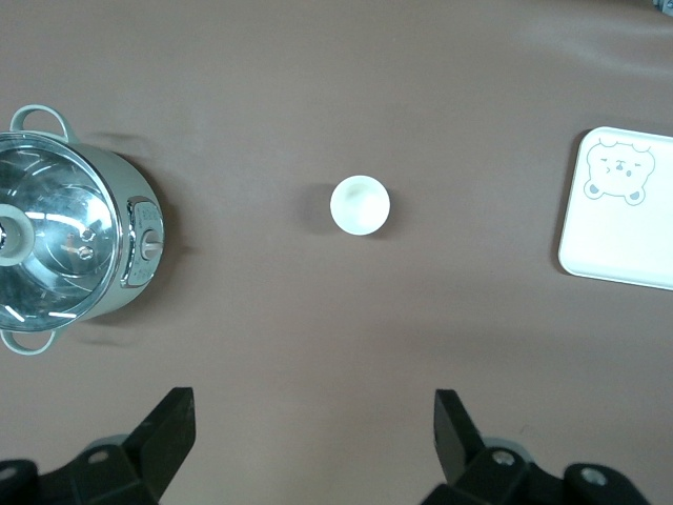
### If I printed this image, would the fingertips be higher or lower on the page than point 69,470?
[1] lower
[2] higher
[2]

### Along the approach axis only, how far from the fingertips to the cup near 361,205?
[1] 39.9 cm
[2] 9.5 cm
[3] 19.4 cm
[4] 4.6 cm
[1]

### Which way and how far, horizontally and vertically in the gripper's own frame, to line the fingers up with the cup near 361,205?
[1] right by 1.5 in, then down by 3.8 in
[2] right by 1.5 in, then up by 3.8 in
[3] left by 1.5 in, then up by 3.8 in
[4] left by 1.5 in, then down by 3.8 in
[2]

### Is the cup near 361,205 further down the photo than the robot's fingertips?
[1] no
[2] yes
[1]

